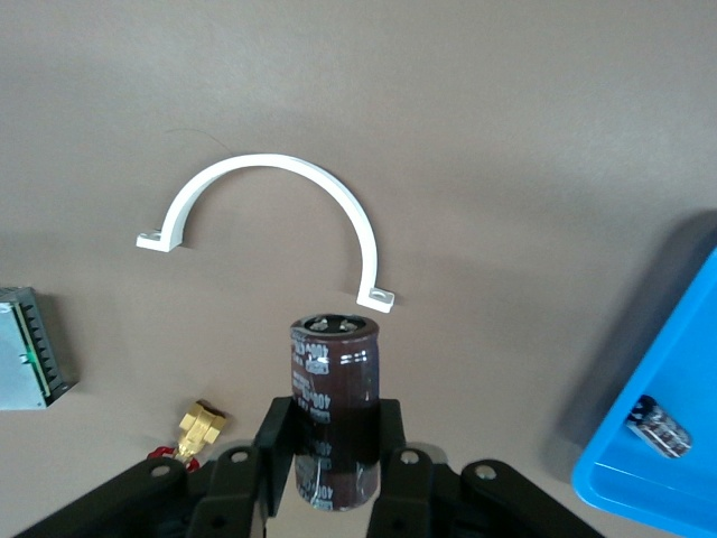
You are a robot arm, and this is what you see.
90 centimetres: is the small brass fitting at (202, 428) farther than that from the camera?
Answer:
No.
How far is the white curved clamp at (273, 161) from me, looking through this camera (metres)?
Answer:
~0.299 metres.
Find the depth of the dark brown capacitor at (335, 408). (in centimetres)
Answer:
~13.5 centimetres.
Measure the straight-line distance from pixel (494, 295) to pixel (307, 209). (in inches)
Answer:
~6.4 inches.
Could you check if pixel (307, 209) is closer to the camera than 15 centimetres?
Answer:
No.
